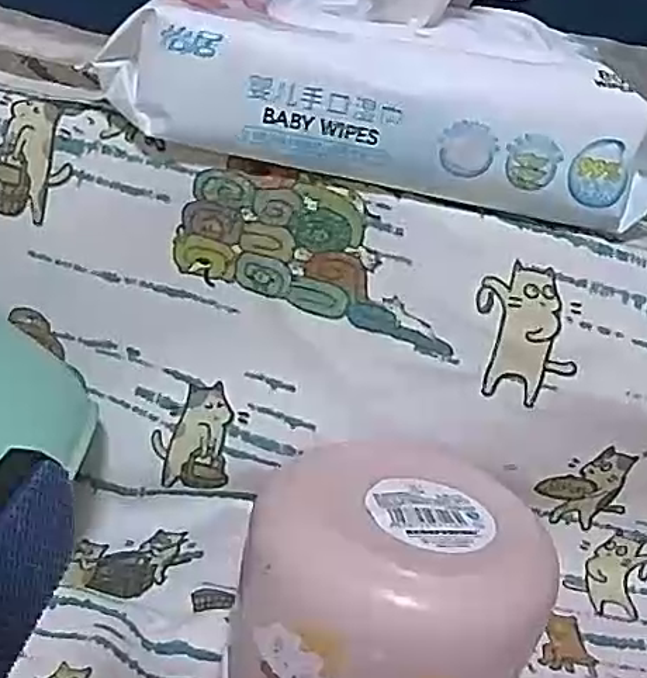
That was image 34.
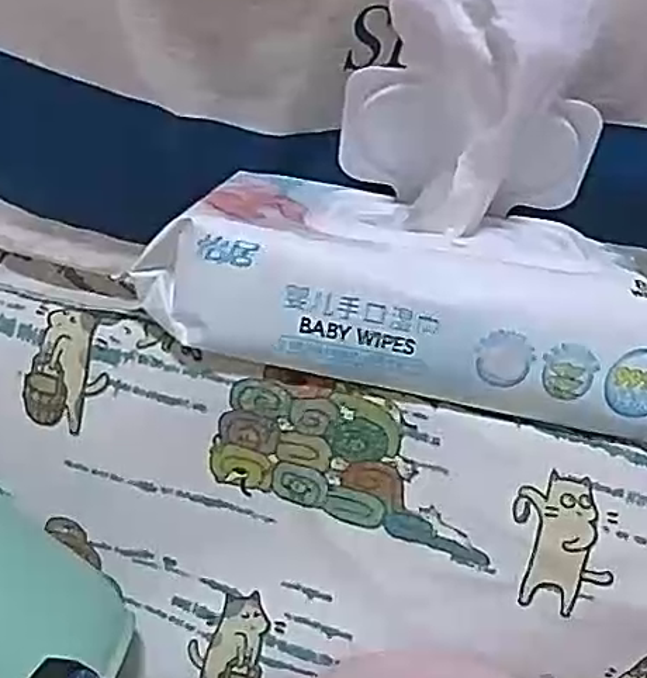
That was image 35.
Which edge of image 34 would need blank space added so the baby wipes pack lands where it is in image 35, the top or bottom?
Top.
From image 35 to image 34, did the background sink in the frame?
No.
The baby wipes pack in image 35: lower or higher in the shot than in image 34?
Lower.
